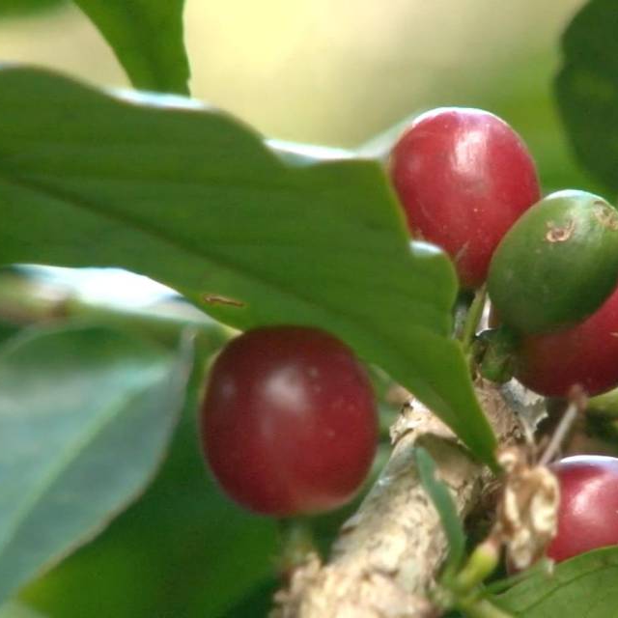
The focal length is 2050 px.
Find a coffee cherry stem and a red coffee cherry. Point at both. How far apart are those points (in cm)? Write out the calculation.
Coffee cherry stem: pixel (564, 425), depth ≈ 15.4 cm
Red coffee cherry: pixel (288, 421), depth ≈ 15.3 cm
Difference in the image plane ≈ 2.1 cm
Depth difference = 15.4 − 15.3 = 0.1 cm
Straight-line distance = √(difference in the image plane² + depth difference²) = √(2.1² + 0.1²) = 2.1 cm
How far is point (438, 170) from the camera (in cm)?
17.2
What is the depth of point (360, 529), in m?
0.159
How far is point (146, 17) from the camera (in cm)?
19.5
